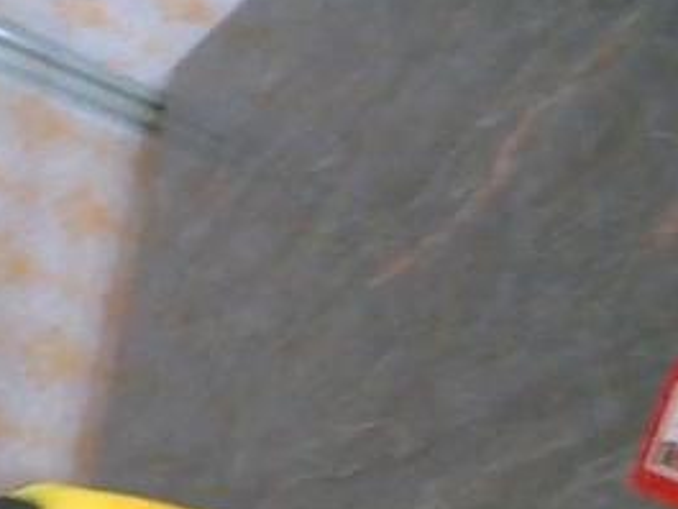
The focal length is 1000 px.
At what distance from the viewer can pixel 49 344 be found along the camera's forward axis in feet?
2.85

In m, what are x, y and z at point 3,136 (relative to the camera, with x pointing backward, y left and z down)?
(-0.899, 0.301, -0.104)

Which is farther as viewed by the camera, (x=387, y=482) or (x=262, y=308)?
(x=262, y=308)

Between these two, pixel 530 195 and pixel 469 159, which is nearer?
pixel 530 195

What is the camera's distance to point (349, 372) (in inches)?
20.39

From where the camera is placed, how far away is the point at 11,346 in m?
0.85

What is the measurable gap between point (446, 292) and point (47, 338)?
50.4 cm

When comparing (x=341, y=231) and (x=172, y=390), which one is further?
(x=172, y=390)

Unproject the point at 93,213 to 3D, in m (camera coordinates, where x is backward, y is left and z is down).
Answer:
(-0.930, 0.229, -0.037)

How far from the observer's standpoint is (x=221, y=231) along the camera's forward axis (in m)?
0.72

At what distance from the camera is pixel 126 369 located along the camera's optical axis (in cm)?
78.5

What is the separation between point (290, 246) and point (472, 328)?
19.9 centimetres

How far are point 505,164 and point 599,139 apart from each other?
56 millimetres

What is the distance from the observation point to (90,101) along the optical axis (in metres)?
0.95

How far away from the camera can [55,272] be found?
89.0 cm

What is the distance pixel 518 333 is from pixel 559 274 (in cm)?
2.9

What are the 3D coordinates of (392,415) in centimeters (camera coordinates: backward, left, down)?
(-47.2, -2.5, 7.7)

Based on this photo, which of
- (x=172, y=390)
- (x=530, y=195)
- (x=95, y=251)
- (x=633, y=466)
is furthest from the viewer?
(x=95, y=251)

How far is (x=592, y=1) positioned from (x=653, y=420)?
0.20 m

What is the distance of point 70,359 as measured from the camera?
0.87m

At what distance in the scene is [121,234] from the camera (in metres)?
0.94

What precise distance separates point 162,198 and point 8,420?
0.753 ft

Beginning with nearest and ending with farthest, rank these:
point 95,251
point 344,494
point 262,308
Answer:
point 344,494 → point 262,308 → point 95,251
